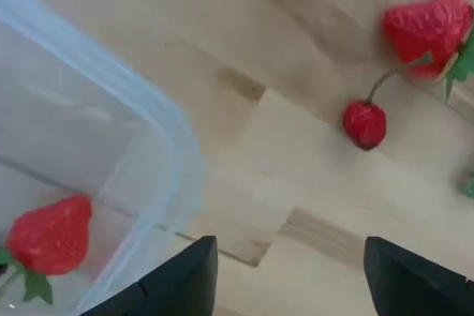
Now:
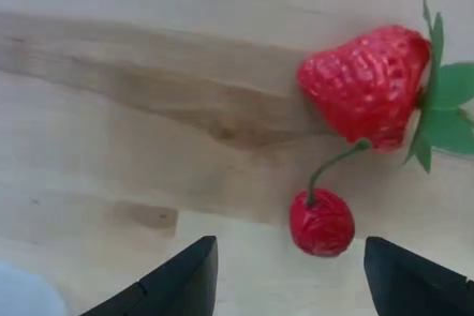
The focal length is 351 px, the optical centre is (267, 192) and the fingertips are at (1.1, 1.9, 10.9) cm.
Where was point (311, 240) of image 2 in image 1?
[361, 128]
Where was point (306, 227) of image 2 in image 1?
[360, 118]
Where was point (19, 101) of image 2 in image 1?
out of view
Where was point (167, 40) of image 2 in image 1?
out of view
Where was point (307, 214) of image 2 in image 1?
[363, 109]
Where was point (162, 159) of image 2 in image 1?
[272, 44]
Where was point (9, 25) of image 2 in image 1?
out of view
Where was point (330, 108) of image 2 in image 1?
[407, 35]
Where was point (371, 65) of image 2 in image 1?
[446, 12]
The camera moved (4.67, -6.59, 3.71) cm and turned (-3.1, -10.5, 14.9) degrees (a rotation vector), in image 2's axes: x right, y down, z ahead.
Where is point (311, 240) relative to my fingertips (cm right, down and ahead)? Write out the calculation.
Same point in image 1: (361, 128)
Lens distortion: small
With the camera's turn undone = (361, 128) rotated by (3.1, 10.5, -14.9) degrees = (411, 71)
Disparity in y = 71 − 240 = -169 px
Pixels from centre = 71 − 192 = -121 px
Depth = (focal length × move down − pixels from centre × move ahead) / disparity = (351 × (-6.59) − (-121) × 3.71) / (-169) = (-2313.09 − (-448.91)) / (-169) = -1864.18 / (-169) = 11.0 cm
Right of the camera = (x − centre x) × depth / focal length = (311 − 267) × 11.0 / 351 = 1.4 cm
Down from the camera = (y − centre y) × depth / focal length = (240 − 192) × 11.0 / 351 = 1.5 cm
From the fingertips = (right, down, depth) − fingertips = (1.4, 1.5, 11.0) − (1.1, 1.9, 10.9) = (0.3, -0.4, 0.1) cm
Between the fingers? yes
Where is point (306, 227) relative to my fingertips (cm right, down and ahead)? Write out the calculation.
Same point in image 1: (360, 118)
Lens distortion: small
With the camera's turn undone = (360, 118) rotated by (3.1, 10.5, -14.9) degrees = (407, 61)
Disparity in y = 61 − 227 = -166 px
Pixels from centre = 61 − 192 = -131 px
Depth = (focal length × move down − pixels from centre × move ahead) / disparity = (351 × (-6.59) − (-131) × 3.71) / (-166) = (-2313.09 − (-486.01)) / (-166) = -1827.08 / (-166) = 11.0 cm
Right of the camera = (x − centre x) × depth / focal length = (306 − 267) × 11.0 / 351 = 1.2 cm
Down from the camera = (y − centre y) × depth / focal length = (227 − 192) × 11.0 / 351 = 1.1 cm
From the fingertips = (right, down, depth) − fingertips = (1.2, 1.1, 11.0) − (1.1, 1.9, 10.9) = (0.1, -0.8, 0.1) cm
Between the fingers? yes
